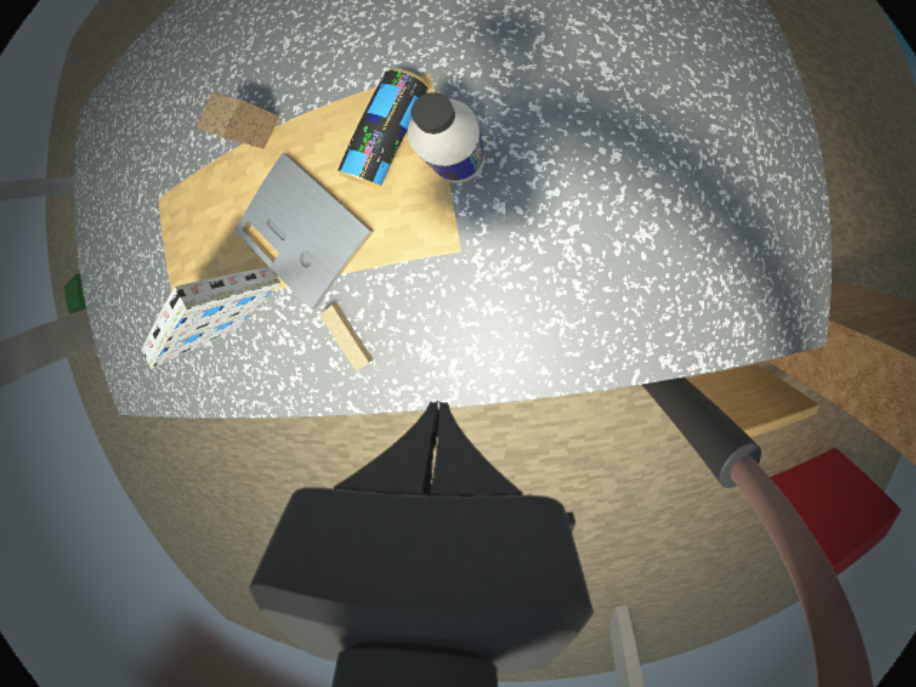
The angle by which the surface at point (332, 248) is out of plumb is 90°.
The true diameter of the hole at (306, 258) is 0.021 metres.
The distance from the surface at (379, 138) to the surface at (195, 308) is 0.253 metres.
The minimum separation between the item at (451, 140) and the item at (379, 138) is 0.031 metres.
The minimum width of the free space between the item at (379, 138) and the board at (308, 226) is 0.028 metres.
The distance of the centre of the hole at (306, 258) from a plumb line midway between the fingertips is 0.217 metres.
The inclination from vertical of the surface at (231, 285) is 0°.
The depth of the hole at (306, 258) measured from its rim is 0.007 metres.
